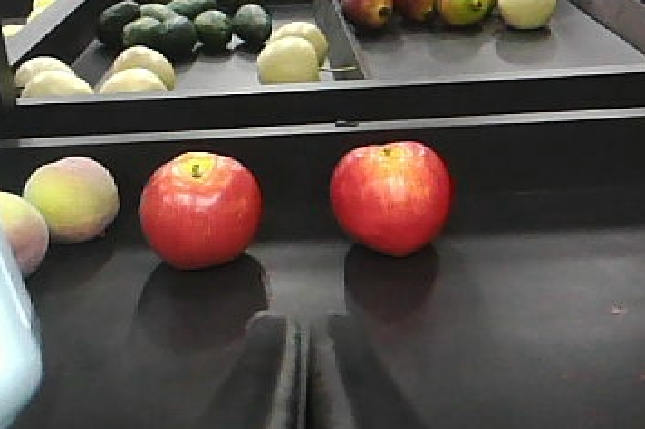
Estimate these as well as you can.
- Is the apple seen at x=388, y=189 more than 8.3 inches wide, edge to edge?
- No.
